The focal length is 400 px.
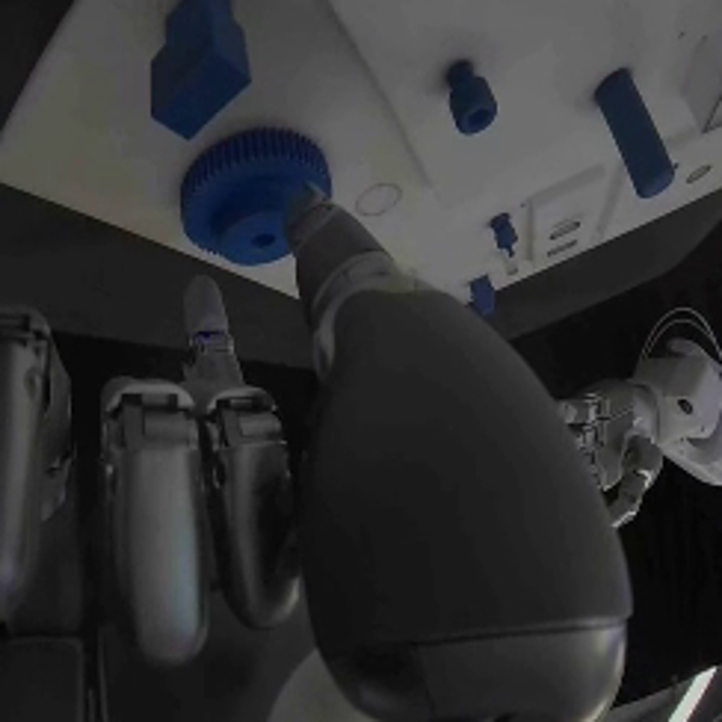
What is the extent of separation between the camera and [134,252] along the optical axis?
169 millimetres

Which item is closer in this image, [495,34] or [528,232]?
[495,34]

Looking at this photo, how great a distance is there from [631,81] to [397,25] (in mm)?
102

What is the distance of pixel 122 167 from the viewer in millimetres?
115

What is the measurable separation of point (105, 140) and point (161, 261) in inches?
3.41

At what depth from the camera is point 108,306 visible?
205 millimetres

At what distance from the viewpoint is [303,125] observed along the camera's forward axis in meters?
0.129

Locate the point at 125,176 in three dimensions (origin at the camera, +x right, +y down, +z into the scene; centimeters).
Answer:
(-8.3, -5.3, 11.9)

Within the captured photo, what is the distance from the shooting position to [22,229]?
12.3cm

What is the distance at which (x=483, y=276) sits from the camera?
0.343 metres

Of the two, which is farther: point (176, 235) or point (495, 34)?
point (176, 235)

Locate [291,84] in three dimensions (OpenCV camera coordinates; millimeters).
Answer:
(-20, -69, 111)

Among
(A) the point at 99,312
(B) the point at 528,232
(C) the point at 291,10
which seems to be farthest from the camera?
(B) the point at 528,232

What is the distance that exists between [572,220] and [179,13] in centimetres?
27.1

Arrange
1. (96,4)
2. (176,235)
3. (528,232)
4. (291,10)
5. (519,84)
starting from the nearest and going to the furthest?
(96,4), (291,10), (519,84), (176,235), (528,232)

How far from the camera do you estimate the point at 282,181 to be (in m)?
0.131

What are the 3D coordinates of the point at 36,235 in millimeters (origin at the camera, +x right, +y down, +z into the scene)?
(-138, -43, 130)

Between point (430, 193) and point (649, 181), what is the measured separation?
105 millimetres

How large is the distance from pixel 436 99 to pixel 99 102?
0.104 m

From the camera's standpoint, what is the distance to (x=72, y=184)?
11.1 centimetres

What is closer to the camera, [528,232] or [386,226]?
[386,226]

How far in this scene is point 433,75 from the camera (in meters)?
0.106

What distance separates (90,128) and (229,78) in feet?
0.200
